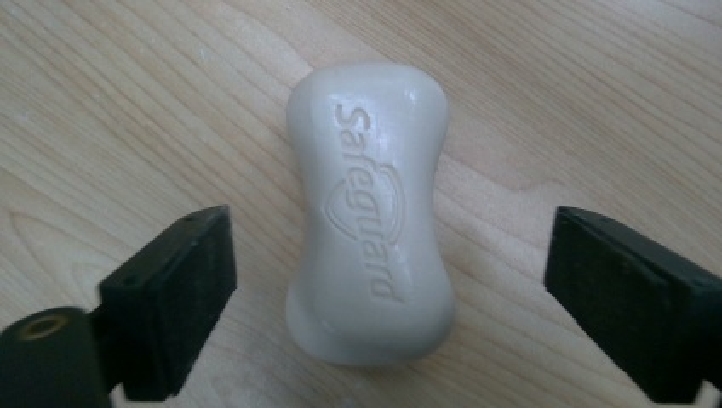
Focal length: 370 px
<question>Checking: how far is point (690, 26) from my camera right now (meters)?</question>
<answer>~0.136 meters.</answer>
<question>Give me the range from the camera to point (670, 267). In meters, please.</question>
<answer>~0.062 meters.</answer>
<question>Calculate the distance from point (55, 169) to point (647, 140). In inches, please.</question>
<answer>~8.6 inches.</answer>
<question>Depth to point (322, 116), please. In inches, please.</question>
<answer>~4.2 inches.</answer>
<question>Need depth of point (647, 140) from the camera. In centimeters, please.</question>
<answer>~13.3 centimeters.</answer>
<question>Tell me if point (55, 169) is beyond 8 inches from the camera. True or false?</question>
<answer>False.</answer>
